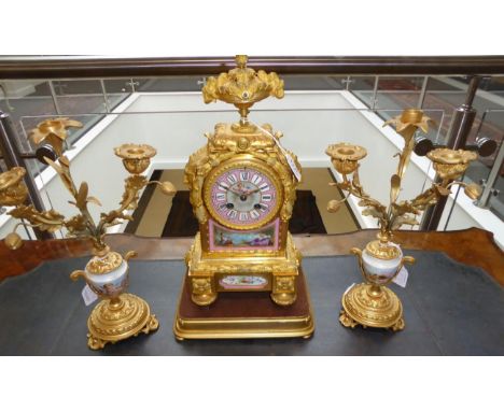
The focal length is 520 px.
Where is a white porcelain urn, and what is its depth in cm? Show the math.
Pixel: (381, 260)
Edges: (375, 283), (387, 242)
Apparent size = √((387 - 375)² + (283 - 242)²) = 43 px
Real size ≈ 6.3 cm
Depth = focal length · real size / apparent size = 520 · 6.3 / 43 = 76.2 cm
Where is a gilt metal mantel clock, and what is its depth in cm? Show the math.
Pixel: (243, 198)
Edges: (243, 56), (243, 291)
Apparent size = 291 - 56 = 235 px
Real size ≈ 33.6 cm
Depth = focal length · real size / apparent size = 520 · 33.6 / 235 = 74.3 cm
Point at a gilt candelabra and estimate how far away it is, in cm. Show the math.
Pixel: (390, 218)
Edges: (362, 324), (420, 111)
Apparent size = √((420 - 362)² + (324 - 111)²) = 221 px
Real size ≈ 32.5 cm
Depth = focal length · real size / apparent size = 520 · 32.5 / 221 = 76.5 cm
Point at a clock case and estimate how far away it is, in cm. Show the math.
Pixel: (241, 259)
Edges: (239, 124), (243, 289)
Apparent size = √((243 - 239)² + (289 - 124)²) = 165 px
Real size ≈ 24.0 cm
Depth = focal length · real size / apparent size = 520 · 24.0 / 165 = 75.6 cm
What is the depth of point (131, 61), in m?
0.895
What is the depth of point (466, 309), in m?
0.844
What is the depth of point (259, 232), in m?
0.776
